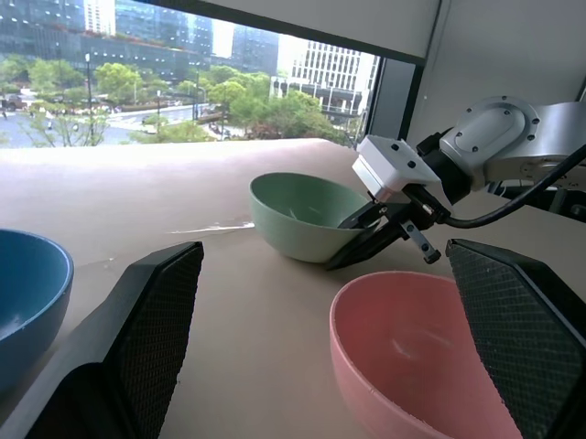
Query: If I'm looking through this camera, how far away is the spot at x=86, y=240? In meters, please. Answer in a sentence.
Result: The depth of the spot at x=86, y=240 is 0.328 meters.
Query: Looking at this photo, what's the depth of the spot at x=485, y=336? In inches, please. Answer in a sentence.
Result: The distance from the camera to the spot at x=485, y=336 is 3.3 inches.
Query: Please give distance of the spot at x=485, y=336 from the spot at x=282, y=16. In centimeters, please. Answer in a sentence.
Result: The vector from the spot at x=485, y=336 to the spot at x=282, y=16 has a length of 79.9 centimeters.
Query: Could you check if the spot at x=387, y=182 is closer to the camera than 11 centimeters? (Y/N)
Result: N
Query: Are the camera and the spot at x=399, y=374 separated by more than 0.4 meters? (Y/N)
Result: N
